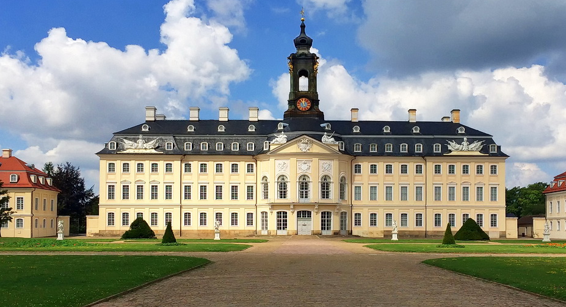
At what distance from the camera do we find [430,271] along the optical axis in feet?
77.8

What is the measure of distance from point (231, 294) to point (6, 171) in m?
57.1

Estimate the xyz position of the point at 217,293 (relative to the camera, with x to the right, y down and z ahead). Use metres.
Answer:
(-1.82, 3.93, 17.08)

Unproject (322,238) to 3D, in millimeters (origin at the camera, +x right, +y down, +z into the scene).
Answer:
(3701, 8079, 57201)

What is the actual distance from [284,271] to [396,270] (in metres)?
4.56

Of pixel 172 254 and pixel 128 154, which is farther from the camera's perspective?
pixel 128 154

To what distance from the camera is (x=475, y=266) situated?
81.5 ft

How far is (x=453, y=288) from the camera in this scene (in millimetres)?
18342

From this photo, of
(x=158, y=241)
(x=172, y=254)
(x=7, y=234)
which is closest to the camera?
(x=172, y=254)

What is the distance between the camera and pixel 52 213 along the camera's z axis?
72.4m

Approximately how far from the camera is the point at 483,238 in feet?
178

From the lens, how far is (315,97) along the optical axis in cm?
7025

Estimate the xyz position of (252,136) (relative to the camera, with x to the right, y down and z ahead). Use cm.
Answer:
(-337, -190, 6756)

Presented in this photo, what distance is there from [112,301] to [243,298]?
3438 mm

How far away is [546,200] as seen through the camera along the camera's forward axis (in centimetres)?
7367

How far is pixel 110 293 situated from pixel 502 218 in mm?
56267

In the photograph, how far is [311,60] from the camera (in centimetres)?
7038

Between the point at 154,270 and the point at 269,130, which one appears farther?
the point at 269,130

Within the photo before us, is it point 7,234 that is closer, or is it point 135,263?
point 135,263

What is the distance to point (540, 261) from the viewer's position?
1076 inches

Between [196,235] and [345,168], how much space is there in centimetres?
1760

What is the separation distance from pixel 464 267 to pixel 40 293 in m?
16.2

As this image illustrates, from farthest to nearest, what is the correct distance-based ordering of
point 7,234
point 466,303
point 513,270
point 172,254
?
1. point 7,234
2. point 172,254
3. point 513,270
4. point 466,303
